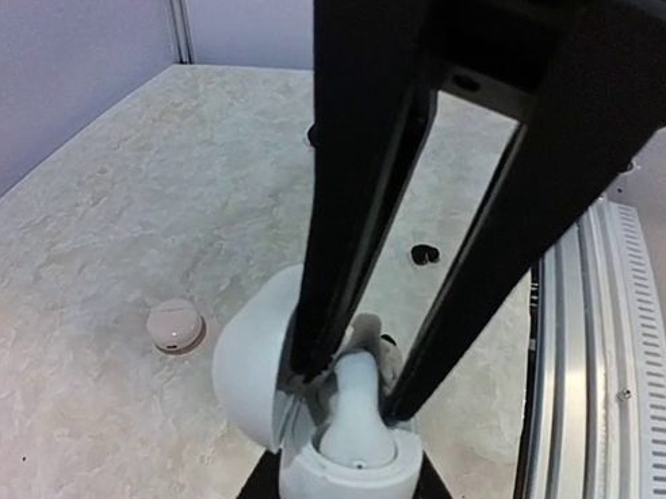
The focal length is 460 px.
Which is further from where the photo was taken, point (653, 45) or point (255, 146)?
point (255, 146)

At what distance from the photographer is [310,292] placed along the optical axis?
0.246 ft

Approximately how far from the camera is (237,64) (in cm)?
92.0

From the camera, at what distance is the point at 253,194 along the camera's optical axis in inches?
21.02

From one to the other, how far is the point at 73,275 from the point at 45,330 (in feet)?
0.25

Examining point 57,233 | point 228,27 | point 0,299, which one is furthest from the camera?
point 228,27

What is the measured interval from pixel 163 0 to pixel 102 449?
0.86m

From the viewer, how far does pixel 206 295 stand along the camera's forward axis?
1.383ft

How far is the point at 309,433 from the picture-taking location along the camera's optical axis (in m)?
0.07

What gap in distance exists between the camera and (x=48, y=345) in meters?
0.38

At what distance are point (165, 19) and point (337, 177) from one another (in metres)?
0.98

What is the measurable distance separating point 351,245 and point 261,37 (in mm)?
909

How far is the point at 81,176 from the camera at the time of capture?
58.2cm

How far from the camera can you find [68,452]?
301mm

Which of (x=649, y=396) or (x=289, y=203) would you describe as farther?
(x=289, y=203)

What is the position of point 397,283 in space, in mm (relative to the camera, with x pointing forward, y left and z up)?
(424, -60, -31)

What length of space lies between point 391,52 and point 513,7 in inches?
1.00

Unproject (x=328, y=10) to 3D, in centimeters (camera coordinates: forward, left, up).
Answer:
(6.0, 0.1, 3.4)

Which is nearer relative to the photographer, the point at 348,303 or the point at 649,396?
the point at 348,303

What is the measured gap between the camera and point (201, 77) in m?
0.81

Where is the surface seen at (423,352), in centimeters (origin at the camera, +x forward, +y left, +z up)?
(7.3, -1.5, -1.7)

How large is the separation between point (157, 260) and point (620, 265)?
1.607ft

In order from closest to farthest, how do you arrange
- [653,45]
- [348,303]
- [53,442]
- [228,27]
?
[653,45] < [348,303] < [53,442] < [228,27]
